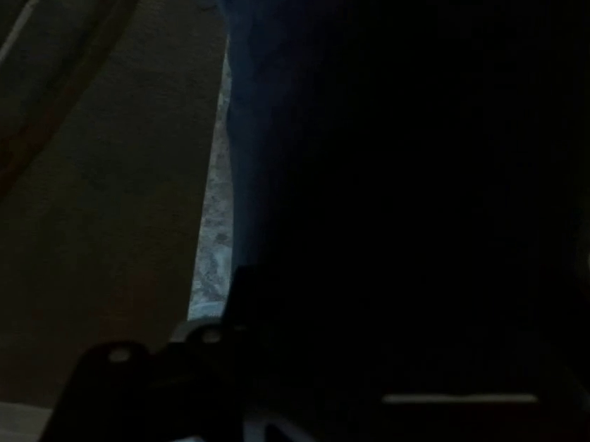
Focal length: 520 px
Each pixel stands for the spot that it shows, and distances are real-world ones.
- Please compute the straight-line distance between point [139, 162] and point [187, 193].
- 0.094 m
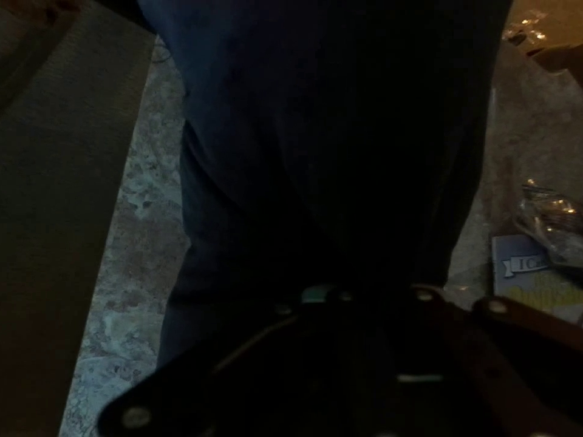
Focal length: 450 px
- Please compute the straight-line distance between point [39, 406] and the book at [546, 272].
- 0.900 m
